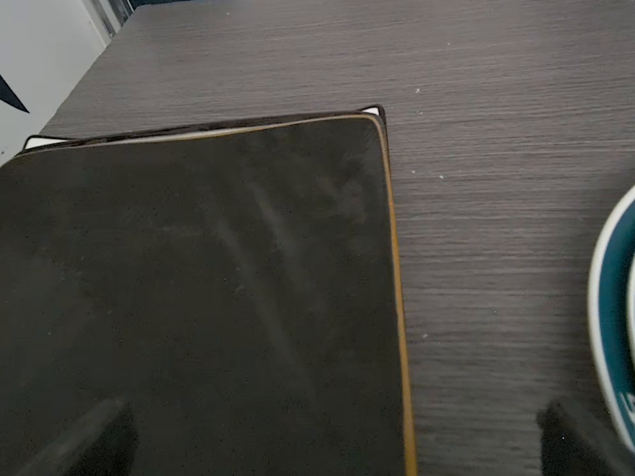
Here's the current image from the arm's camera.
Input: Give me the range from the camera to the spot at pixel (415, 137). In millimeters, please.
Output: 242
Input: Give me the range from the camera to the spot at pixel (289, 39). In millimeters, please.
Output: 333
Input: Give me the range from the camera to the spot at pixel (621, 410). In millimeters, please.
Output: 131
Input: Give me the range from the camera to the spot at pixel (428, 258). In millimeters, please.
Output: 196
